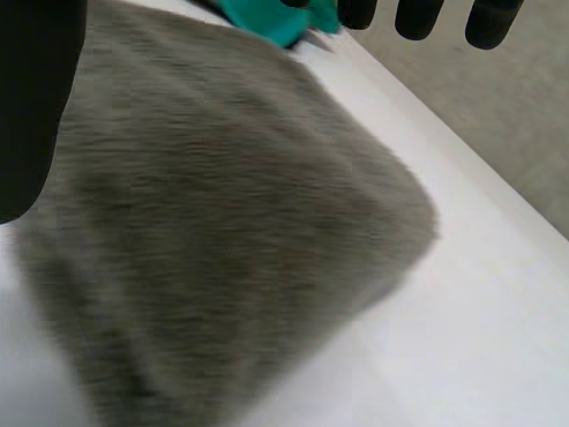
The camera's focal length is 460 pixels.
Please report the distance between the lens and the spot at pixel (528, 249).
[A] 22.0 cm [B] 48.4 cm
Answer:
[B]
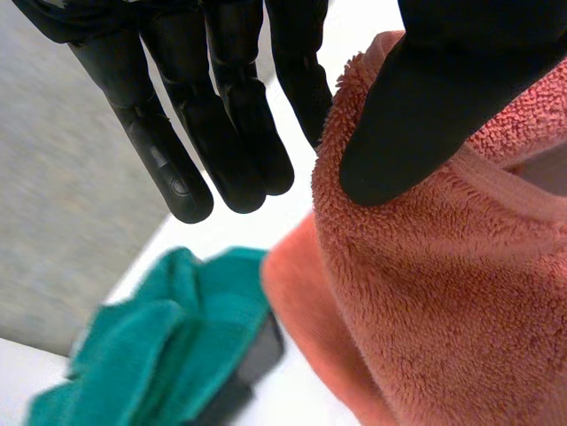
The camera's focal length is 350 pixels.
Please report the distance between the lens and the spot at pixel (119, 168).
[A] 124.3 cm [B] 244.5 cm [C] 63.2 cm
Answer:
[C]
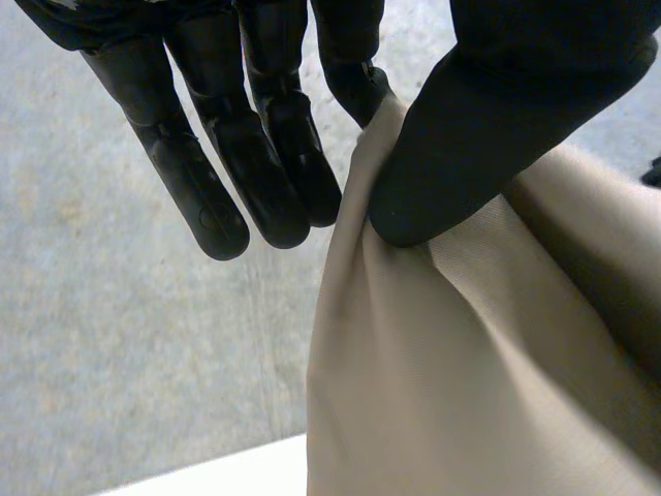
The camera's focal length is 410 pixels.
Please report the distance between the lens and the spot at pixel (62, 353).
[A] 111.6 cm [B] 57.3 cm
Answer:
[B]
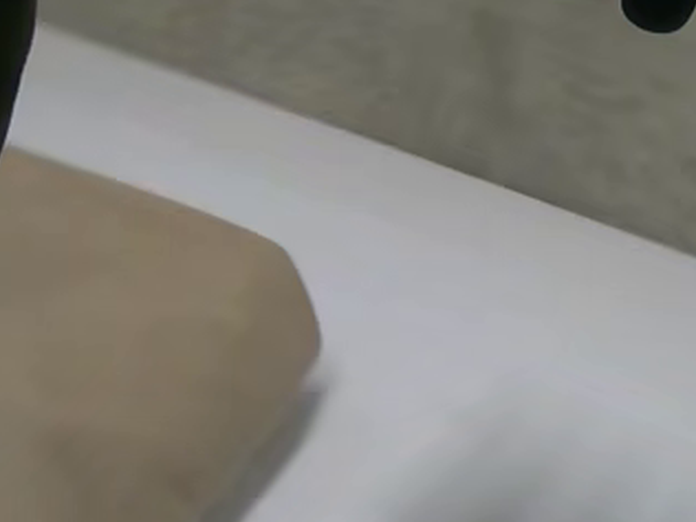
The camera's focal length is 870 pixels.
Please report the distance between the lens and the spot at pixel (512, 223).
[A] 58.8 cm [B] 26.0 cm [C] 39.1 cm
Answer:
[A]
